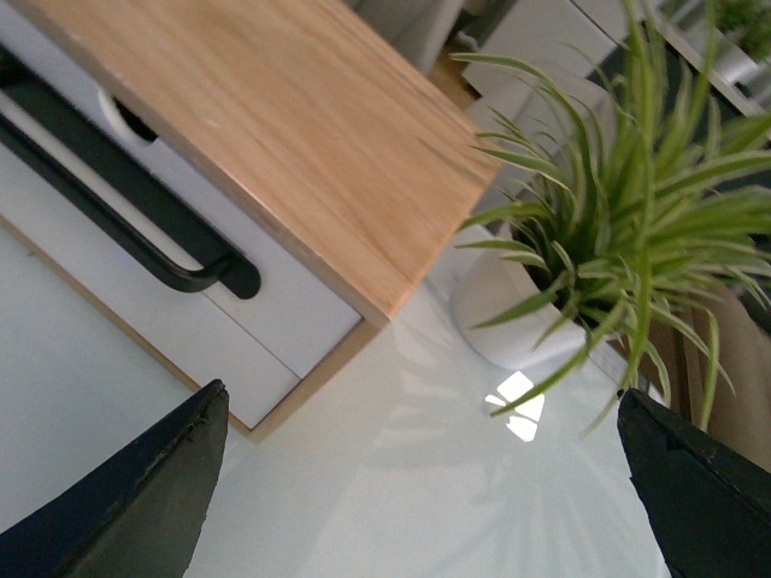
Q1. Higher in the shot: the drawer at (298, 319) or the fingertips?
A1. the drawer at (298, 319)

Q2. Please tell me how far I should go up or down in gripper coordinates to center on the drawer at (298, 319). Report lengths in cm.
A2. 7.7 centimeters down

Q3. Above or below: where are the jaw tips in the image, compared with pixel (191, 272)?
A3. below

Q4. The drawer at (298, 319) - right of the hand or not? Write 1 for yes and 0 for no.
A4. 0

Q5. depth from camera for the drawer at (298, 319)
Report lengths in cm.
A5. 26.9 centimeters

